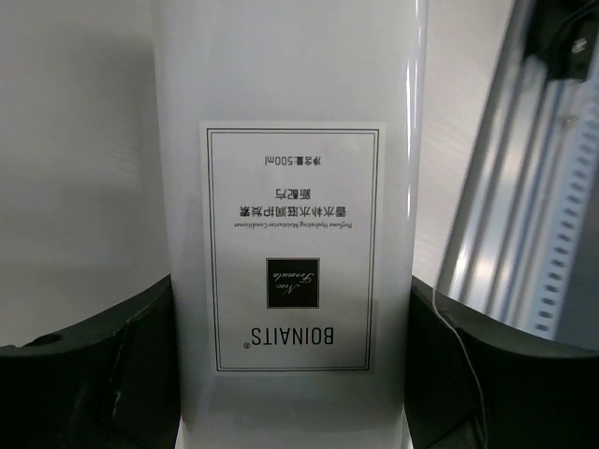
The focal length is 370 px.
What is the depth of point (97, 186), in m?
0.156
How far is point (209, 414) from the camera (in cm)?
11.3
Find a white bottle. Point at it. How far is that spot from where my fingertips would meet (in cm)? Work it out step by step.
Where the fingertips would meet: at (296, 275), depth ~ 14.9 cm
White bottle: at (290, 98), depth ~ 9.8 cm
Ahead = object depth - fingertip depth = 9.8 - 14.9 = -5.1 cm
Right of the fingertips ~ -0.1 cm
Down from the fingertips ~ -5.4 cm
Straight-line distance = sqrt(ahead**2 + right**2 + down**2) = sqrt((-5.1)**2 + (-0.1)**2 + (-5.4)**2) = 7.4 cm
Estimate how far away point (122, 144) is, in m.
0.158
